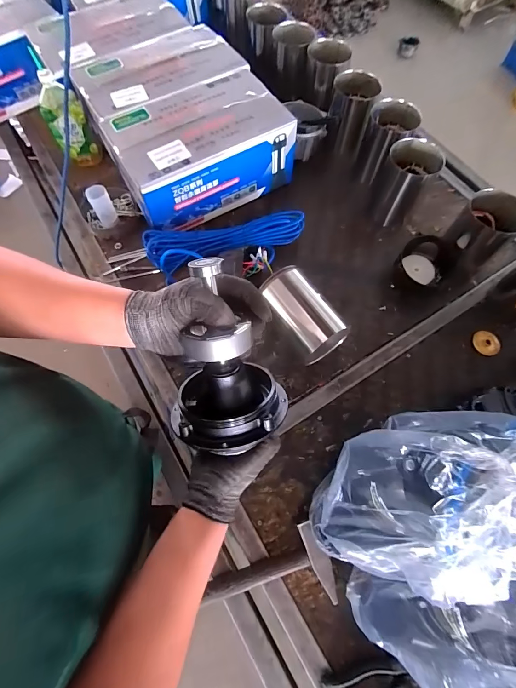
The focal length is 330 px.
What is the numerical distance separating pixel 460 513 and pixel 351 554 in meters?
0.243

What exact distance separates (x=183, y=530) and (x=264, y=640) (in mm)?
319

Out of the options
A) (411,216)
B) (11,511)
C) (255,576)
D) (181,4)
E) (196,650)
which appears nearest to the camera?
(11,511)

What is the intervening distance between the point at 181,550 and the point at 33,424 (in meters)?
0.215

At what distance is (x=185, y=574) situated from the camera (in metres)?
0.353

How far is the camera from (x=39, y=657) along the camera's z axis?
196mm

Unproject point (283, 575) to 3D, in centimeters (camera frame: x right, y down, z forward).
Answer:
(4.2, 38.9, 54.8)

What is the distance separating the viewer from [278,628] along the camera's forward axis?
582 mm

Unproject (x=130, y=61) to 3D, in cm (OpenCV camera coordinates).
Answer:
(-32.2, -71.5, 82.6)

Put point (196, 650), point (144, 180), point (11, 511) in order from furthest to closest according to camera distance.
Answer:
point (196, 650) > point (144, 180) > point (11, 511)

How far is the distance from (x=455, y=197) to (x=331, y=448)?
0.764 meters

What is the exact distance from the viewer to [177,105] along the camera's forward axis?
29.98 inches

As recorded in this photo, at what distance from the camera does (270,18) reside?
0.958 meters

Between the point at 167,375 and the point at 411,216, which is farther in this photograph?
the point at 411,216

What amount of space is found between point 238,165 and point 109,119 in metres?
0.311

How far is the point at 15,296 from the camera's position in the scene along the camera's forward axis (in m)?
0.330

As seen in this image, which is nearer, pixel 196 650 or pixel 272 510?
pixel 272 510

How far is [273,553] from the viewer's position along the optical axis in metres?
0.576

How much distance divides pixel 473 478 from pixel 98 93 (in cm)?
103.1

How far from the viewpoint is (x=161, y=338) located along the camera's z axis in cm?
35.5

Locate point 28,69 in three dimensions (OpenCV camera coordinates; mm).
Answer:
(-655, -783, 931)

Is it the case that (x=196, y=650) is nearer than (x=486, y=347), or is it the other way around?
(x=486, y=347)

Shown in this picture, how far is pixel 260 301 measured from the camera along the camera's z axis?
36.7 cm
